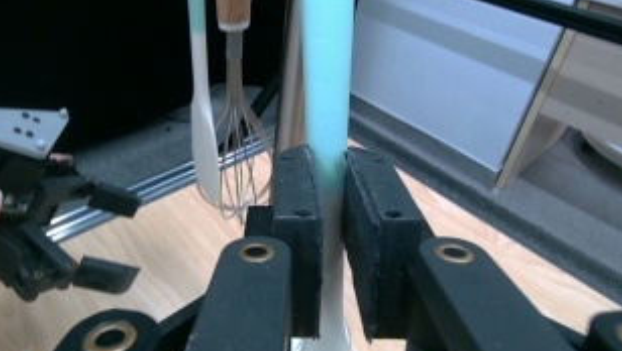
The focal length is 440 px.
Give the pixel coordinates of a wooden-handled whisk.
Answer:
(239, 156)

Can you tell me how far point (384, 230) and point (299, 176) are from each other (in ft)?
0.074

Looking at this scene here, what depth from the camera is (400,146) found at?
1713 mm

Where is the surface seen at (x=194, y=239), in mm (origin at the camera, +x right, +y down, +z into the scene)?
(-128, 70, 481)

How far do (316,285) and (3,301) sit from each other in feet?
1.423

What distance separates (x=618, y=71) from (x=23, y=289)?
55.30 inches

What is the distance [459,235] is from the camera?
0.527 metres

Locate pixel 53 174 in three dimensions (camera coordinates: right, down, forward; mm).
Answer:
(-203, -1, 334)

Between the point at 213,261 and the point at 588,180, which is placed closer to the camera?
the point at 213,261

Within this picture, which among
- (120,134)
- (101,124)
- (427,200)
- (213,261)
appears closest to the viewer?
(213,261)

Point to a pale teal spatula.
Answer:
(200,115)

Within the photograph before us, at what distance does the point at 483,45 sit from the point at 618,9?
1.182 feet

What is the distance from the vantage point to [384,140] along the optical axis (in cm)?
173.5

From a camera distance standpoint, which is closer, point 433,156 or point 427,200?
point 427,200

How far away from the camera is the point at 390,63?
5.451 ft

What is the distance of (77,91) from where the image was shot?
4.248 feet

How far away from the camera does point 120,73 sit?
1372 mm

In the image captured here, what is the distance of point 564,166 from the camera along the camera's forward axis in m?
1.715

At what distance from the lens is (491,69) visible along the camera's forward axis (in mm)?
1394
